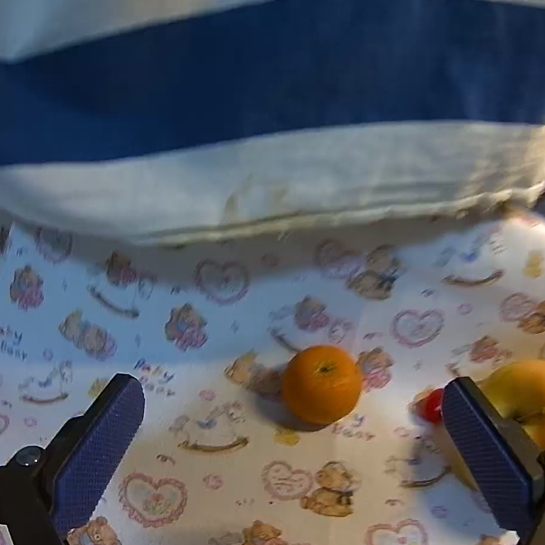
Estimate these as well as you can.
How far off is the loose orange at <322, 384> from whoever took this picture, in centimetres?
approx. 20.8 cm

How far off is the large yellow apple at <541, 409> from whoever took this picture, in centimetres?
approx. 14.7 cm

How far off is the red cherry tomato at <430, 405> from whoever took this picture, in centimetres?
approx. 23.1 cm

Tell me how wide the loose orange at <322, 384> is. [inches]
approx. 2.1 in

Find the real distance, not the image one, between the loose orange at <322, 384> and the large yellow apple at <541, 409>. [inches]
approx. 5.0 in

